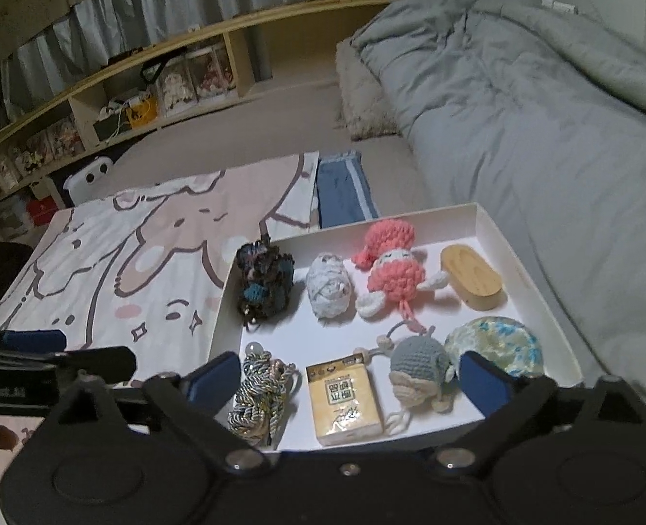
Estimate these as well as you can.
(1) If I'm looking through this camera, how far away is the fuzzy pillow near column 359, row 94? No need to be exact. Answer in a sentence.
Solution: It's about 79 cm away.
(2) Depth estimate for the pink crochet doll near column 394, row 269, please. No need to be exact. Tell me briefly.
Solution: Roughly 35 cm.
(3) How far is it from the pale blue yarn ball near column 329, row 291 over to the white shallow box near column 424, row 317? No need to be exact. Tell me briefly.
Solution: Close to 10 cm.
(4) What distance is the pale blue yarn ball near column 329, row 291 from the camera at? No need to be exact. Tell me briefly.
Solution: Somewhere near 37 cm.
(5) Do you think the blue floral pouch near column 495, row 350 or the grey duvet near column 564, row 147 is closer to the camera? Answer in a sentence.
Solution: It looks like the blue floral pouch is nearer.
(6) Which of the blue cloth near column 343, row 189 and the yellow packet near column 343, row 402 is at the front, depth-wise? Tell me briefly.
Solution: the yellow packet
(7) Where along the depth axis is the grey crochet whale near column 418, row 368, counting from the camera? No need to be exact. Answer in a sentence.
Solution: It's 27 cm away.
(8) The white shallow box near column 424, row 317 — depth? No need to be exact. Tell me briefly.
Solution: 36 cm, roughly.
